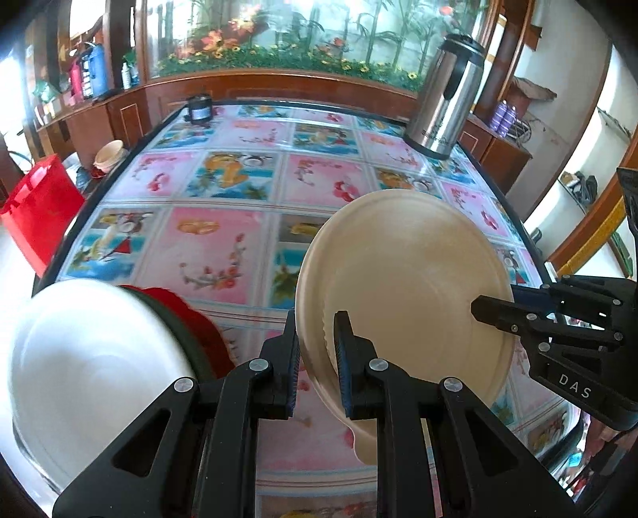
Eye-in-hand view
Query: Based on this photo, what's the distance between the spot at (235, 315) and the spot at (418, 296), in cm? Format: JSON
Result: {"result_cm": 15.8}
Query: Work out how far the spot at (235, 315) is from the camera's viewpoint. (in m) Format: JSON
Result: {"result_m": 0.215}
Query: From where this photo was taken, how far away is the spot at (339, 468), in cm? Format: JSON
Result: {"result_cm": 14.3}
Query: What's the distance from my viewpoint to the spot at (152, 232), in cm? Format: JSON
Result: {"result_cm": 25.5}
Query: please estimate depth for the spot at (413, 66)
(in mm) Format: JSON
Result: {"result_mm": 946}
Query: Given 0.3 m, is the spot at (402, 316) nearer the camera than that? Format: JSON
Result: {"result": true}
